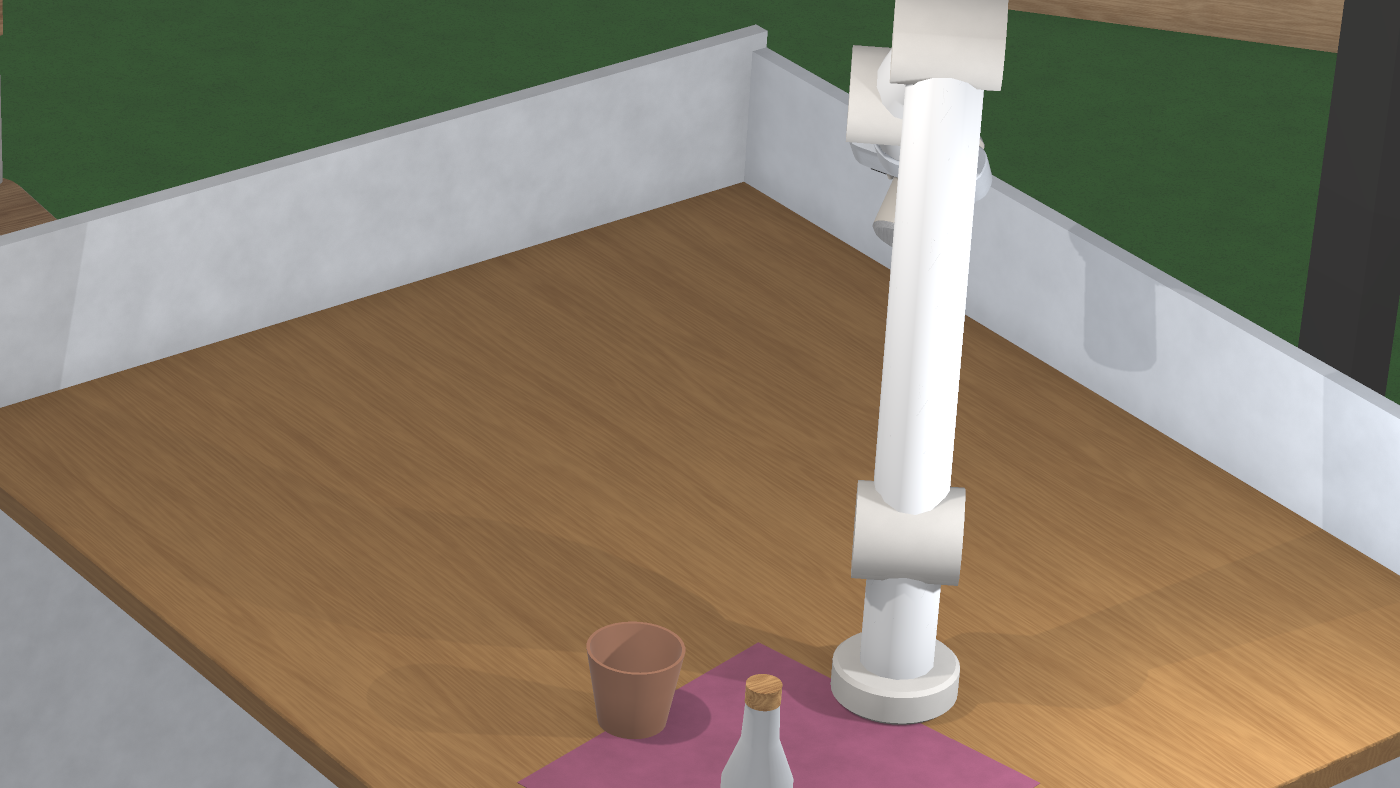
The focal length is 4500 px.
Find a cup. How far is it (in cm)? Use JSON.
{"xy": [634, 677], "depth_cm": 397.3}
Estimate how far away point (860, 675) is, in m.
4.067
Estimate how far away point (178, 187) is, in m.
4.532
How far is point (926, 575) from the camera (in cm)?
400.3
